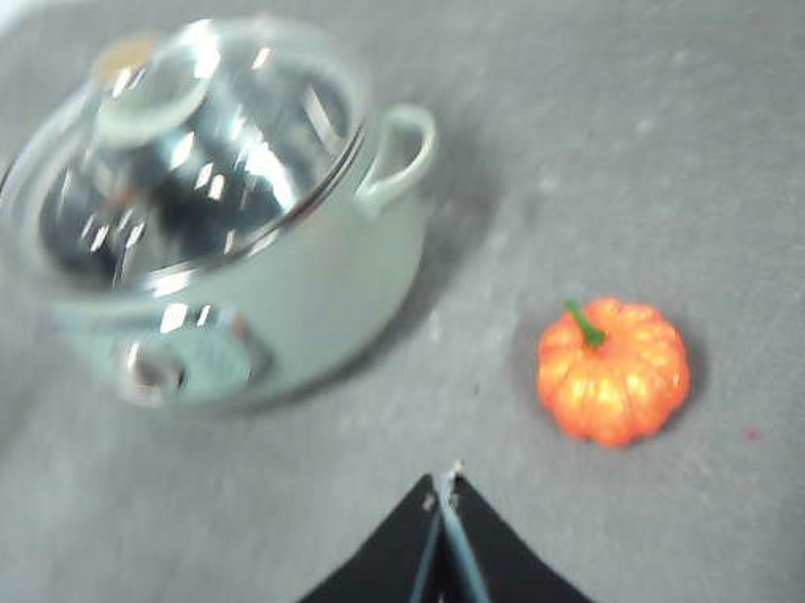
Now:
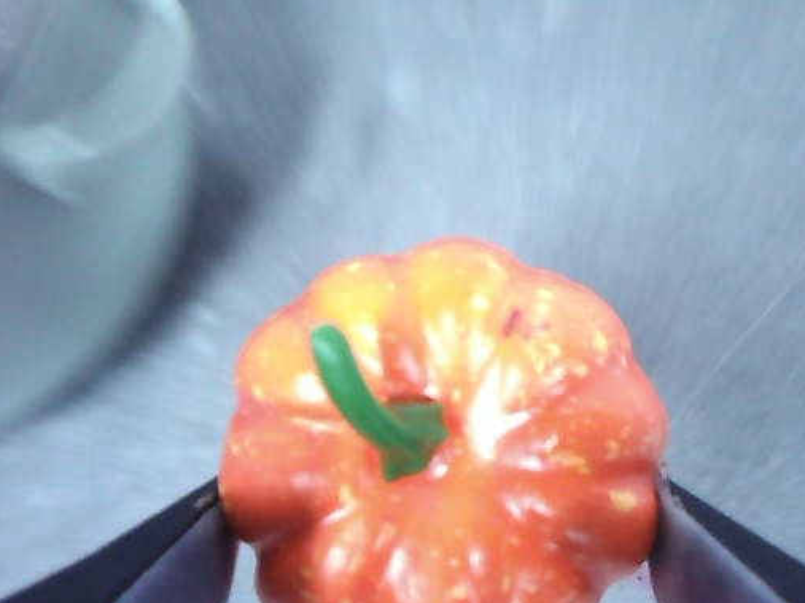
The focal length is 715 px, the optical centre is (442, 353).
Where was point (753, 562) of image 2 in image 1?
on the gripper
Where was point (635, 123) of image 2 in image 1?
[711, 176]
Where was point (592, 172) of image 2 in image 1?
[684, 208]
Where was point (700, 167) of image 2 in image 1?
[762, 194]
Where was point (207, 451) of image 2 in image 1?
[444, 390]
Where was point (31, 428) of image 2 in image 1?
[336, 388]
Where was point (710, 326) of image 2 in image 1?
[782, 286]
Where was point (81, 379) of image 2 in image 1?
[364, 359]
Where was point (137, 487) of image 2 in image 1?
[400, 415]
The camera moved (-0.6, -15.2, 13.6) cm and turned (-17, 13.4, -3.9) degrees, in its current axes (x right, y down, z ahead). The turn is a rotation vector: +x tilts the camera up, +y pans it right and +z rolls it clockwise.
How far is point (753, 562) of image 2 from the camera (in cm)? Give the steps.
Match in image 1: it moves with the camera, so can't triangulate
Depth ≈ 10.7 cm
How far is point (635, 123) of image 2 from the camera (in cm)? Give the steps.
Match in image 1: (711, 176)
Lens distortion: small
Corrected for the turn = (711, 176) rotated by (17, -13.4, 3.9) degrees = (571, -40)
Parallax in y = -40 − 123 = -163 px
Pixels from centre = -40 − 353 = -393 px
Depth = (focal length × move down − pixels from centre × move ahead) ÷ parallax = (715 × (-15.2) − (-393) × 13.6) ÷ (-163) = (-10868 − (-5344.8)) ÷ (-163) = -5523.2 ÷ (-163) = 33.9 cm
